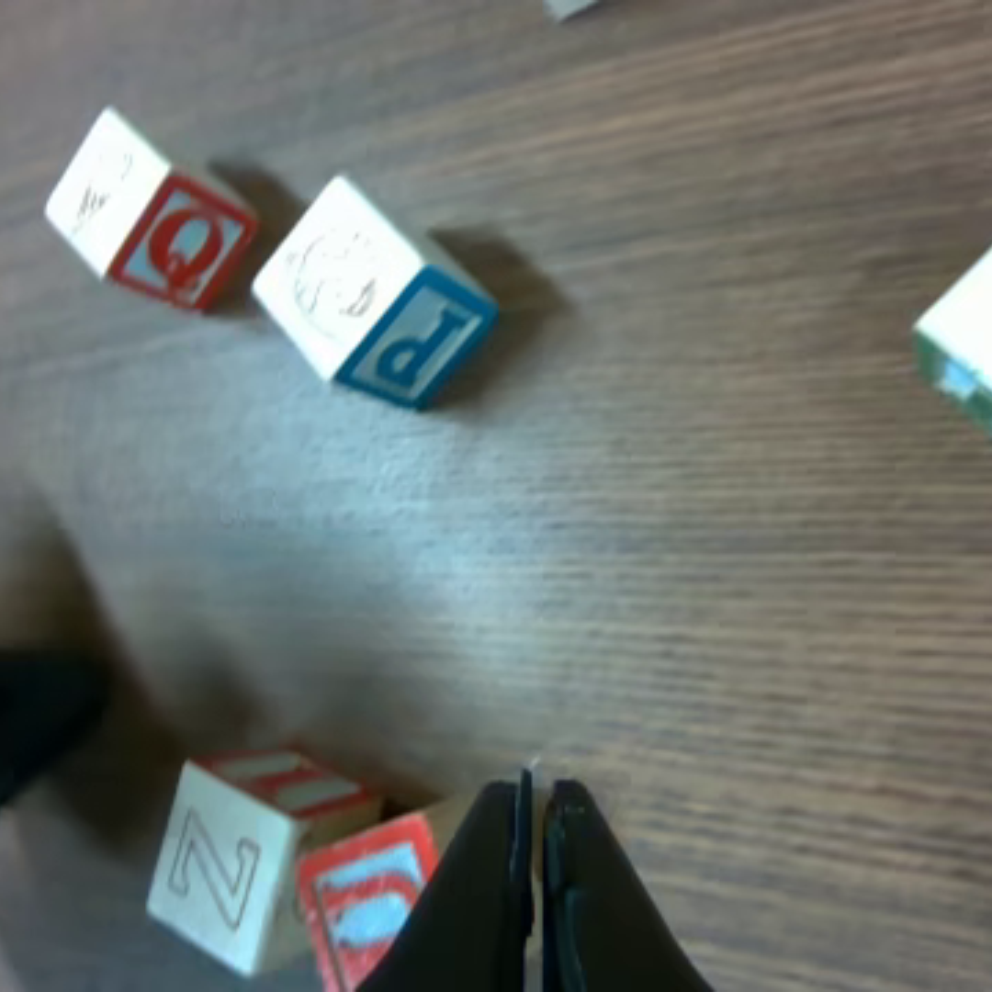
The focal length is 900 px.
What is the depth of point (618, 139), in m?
0.180
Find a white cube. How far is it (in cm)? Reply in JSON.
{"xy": [152, 221], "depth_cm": 19.9}
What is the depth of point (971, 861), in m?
0.139
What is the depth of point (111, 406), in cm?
23.5
